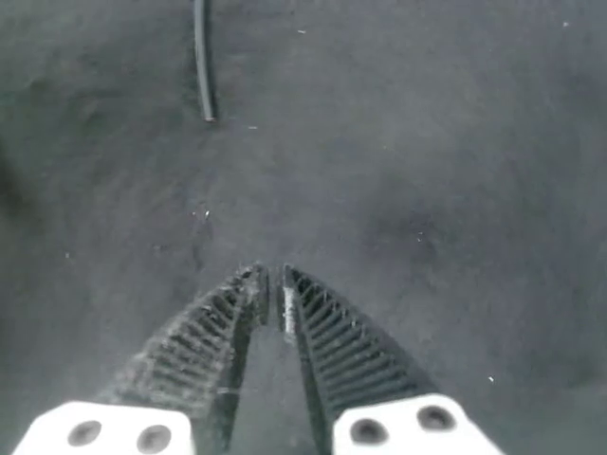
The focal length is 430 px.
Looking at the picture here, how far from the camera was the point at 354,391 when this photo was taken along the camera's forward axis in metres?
0.09

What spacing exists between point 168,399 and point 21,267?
5.21 inches

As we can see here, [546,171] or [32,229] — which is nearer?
[32,229]

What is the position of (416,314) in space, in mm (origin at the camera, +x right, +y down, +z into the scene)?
(55, 43, 200)

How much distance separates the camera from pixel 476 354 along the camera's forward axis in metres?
0.21

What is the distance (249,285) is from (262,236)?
0.07 m

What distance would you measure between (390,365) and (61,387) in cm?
16.1

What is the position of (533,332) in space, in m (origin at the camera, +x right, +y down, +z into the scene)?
(0.113, 0.053, 0.207)

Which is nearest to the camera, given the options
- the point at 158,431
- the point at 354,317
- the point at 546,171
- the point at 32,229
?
the point at 158,431

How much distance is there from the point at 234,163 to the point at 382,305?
0.09m

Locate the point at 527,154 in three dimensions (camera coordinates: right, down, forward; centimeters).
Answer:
(10.4, -3.0, 19.5)

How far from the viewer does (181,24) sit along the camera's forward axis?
173mm

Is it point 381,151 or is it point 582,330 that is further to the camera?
point 582,330

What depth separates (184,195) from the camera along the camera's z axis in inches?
7.14

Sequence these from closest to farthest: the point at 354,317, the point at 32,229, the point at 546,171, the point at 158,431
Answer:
the point at 158,431 < the point at 354,317 < the point at 32,229 < the point at 546,171

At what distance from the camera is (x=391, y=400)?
0.274 feet

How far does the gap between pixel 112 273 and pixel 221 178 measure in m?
0.06

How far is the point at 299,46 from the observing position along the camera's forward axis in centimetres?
17.9

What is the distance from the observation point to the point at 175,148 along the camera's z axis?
0.585ft

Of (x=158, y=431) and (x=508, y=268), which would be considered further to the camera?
(x=508, y=268)

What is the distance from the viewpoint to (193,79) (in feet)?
0.58

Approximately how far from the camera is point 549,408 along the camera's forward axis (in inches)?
8.42

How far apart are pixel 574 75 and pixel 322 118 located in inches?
4.55
